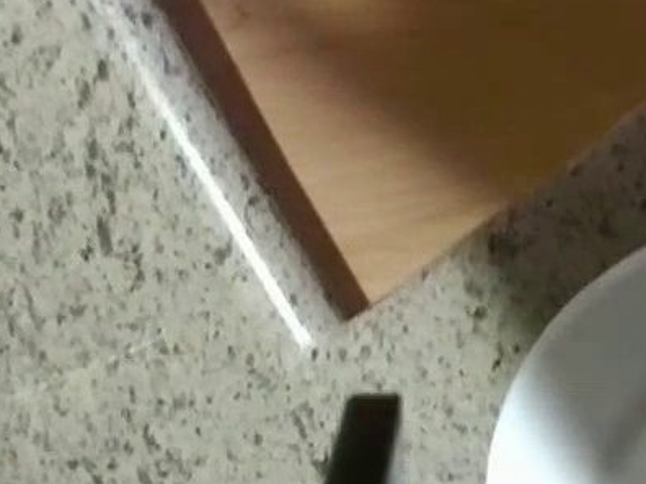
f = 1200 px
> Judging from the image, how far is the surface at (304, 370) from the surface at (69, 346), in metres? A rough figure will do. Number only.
0.13
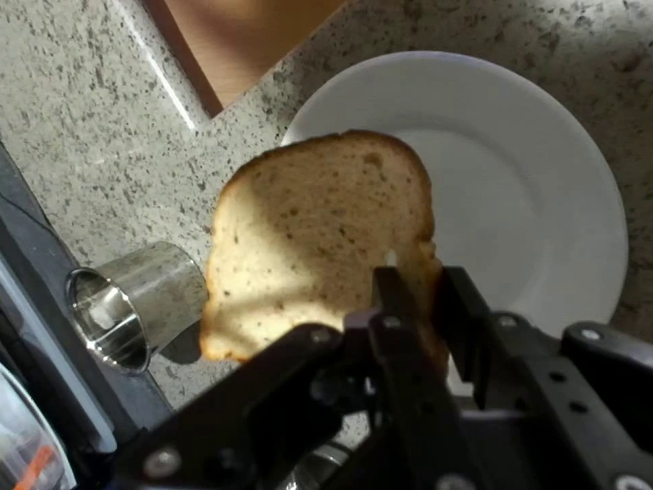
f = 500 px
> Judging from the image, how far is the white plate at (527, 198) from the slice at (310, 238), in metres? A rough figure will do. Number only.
0.16
